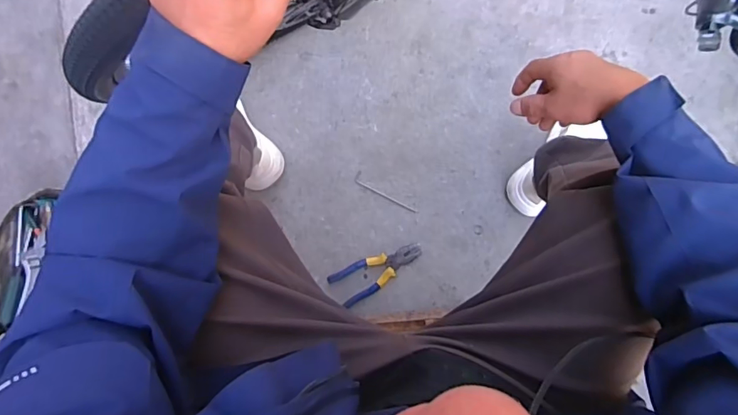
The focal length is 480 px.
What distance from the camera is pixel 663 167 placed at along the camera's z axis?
41.8 centimetres

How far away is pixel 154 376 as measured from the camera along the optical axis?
0.362m

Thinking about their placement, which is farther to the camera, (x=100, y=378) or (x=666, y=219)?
(x=666, y=219)

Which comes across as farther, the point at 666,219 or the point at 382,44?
the point at 382,44

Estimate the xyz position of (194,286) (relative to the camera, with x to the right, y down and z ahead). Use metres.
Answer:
(-0.159, 0.072, 0.442)

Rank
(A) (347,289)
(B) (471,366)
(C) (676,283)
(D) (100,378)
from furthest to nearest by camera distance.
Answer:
(A) (347,289) > (B) (471,366) > (C) (676,283) > (D) (100,378)

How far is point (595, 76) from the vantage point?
469 mm

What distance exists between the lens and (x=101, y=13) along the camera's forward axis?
0.417 metres

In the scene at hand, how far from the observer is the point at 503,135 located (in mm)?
974

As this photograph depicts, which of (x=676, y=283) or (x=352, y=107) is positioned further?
(x=352, y=107)

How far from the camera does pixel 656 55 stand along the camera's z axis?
98.9 cm

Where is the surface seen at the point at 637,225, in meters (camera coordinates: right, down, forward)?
(0.243, 0.016, 0.425)

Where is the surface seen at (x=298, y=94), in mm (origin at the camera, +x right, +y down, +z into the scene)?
(-144, -231, 970)

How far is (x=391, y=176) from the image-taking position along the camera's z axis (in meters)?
0.970

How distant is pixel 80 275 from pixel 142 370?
91 millimetres

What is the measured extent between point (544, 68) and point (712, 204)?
22.7 centimetres

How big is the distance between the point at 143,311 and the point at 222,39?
21.7 centimetres

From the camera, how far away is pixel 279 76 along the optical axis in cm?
97.1

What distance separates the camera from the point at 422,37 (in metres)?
0.992

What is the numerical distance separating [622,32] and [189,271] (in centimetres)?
99.7

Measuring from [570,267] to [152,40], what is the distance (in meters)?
0.437

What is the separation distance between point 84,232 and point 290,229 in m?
0.588

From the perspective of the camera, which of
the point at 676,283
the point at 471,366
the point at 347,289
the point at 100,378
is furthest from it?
the point at 347,289
